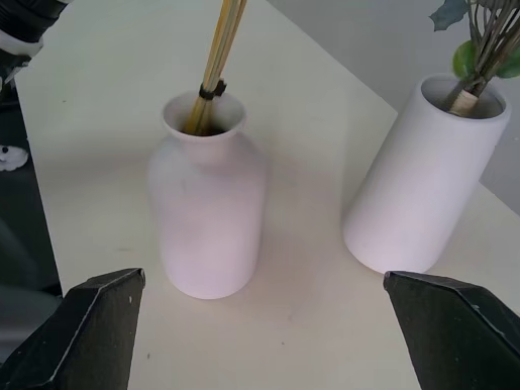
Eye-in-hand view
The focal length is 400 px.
the tall vase width, estimated: 2.6 inches
distance from camera to the tall vase: 10.0 inches
